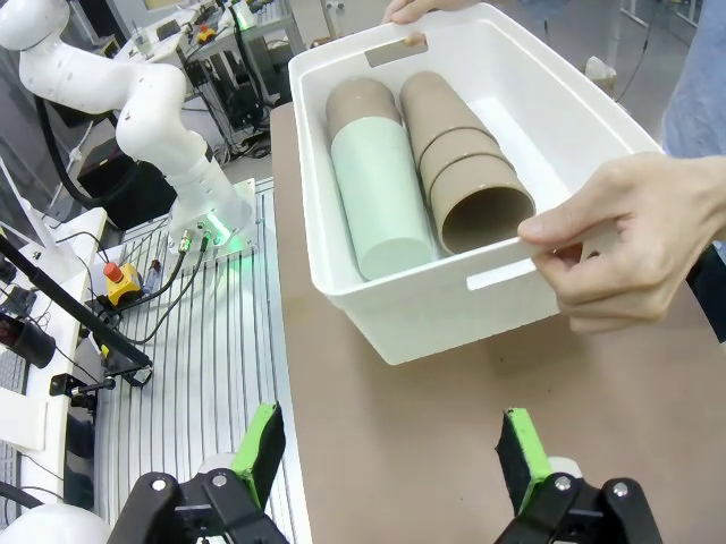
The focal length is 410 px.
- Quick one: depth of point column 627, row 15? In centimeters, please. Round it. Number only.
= 277
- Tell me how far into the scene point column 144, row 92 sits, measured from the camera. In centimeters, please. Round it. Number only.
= 59
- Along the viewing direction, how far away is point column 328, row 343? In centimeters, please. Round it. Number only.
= 55
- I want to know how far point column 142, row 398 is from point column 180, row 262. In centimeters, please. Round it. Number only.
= 30
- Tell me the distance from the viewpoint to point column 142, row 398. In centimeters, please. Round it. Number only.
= 73
